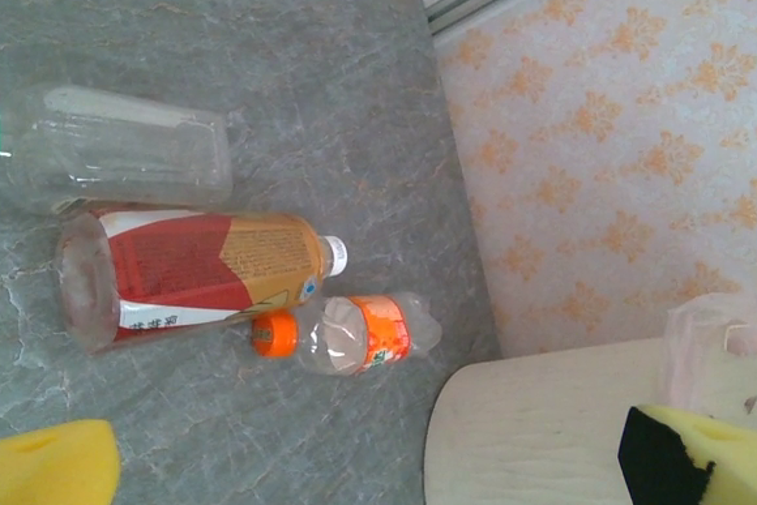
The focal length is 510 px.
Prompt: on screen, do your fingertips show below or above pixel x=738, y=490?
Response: Above

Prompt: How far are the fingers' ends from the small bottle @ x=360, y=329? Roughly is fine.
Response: 27 cm

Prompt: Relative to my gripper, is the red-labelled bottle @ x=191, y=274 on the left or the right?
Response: Left

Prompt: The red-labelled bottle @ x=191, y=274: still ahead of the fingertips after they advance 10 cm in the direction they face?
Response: Yes

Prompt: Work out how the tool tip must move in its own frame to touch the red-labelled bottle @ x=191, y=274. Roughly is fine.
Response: 9 cm to the left, 6 cm down, 16 cm forward

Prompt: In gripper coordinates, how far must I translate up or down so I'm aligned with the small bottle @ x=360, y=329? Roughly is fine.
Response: 14 cm down

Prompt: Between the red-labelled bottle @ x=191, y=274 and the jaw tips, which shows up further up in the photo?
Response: The red-labelled bottle @ x=191, y=274

